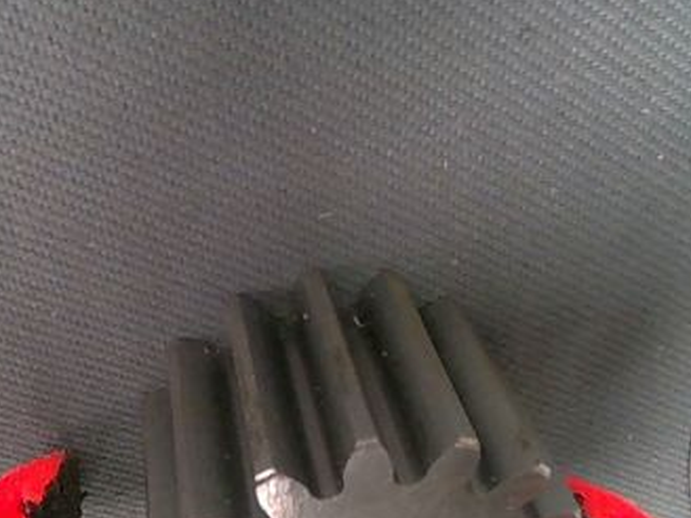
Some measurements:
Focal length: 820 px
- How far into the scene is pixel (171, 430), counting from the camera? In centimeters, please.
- 8.3 centimeters
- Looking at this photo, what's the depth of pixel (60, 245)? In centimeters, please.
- 7.6 centimeters
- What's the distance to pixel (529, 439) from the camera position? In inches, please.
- 2.9 inches
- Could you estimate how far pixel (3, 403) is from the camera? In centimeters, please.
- 8.5 centimeters
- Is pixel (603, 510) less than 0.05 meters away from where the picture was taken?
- no
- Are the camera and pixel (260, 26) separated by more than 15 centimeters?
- no
